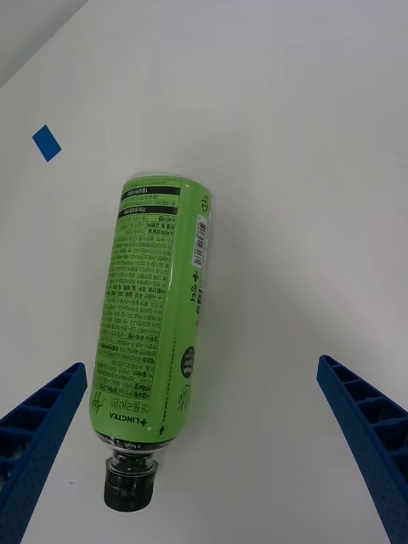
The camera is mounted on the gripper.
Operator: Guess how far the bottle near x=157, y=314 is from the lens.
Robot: 19.4 cm.
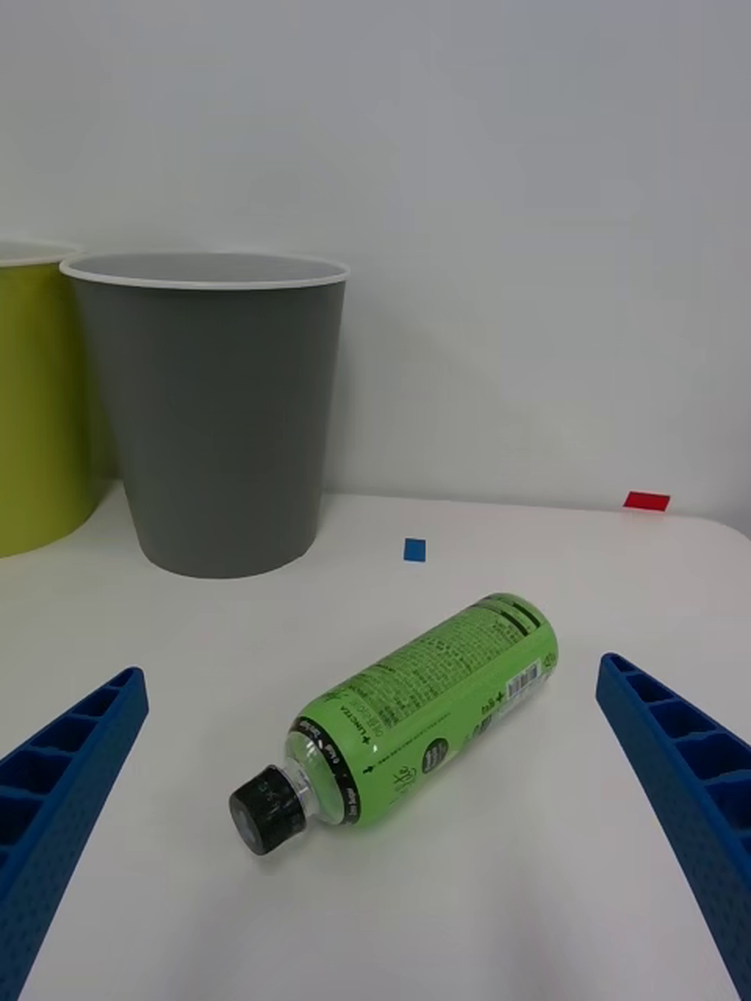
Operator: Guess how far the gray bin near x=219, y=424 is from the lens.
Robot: 42.4 cm.
